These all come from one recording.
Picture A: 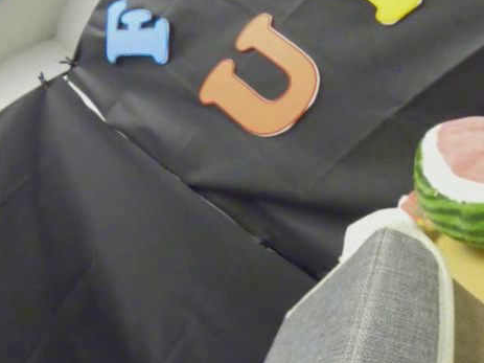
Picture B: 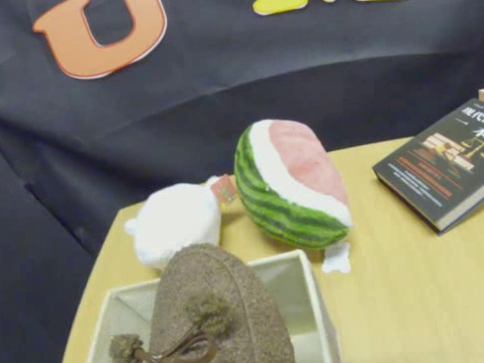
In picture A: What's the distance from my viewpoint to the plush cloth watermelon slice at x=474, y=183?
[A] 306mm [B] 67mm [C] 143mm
[A]
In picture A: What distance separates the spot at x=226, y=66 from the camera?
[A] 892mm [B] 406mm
[A]
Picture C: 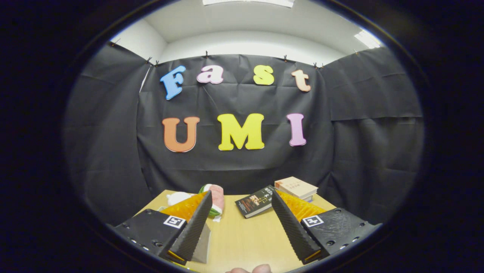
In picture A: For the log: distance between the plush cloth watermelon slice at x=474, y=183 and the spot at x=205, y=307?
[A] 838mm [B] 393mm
[A]
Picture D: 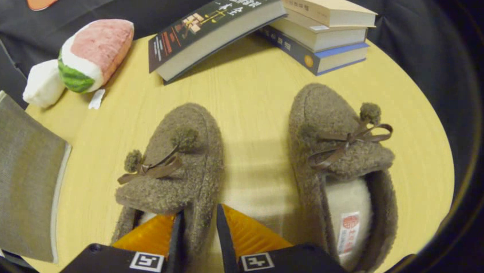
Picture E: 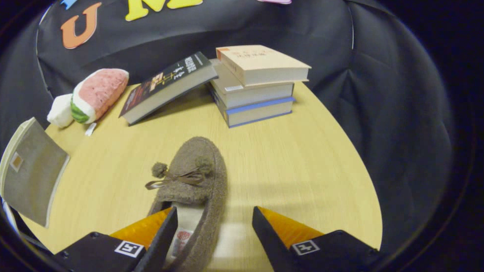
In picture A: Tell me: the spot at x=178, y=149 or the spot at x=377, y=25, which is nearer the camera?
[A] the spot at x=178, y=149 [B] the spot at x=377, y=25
[B]
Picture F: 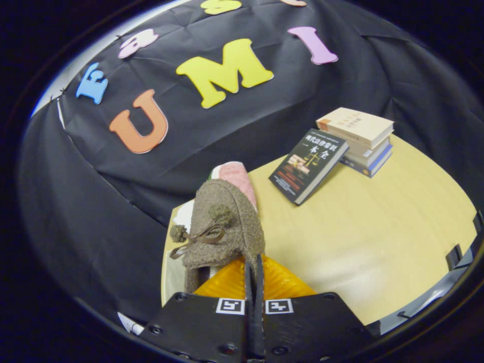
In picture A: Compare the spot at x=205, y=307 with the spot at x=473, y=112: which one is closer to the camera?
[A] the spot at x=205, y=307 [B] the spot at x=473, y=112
[B]
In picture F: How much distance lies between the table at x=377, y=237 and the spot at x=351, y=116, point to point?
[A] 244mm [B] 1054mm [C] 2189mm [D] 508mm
[D]
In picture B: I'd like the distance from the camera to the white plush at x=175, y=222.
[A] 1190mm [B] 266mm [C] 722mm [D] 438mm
[D]
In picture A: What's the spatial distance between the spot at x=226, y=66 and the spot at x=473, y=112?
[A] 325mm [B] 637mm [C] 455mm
[B]
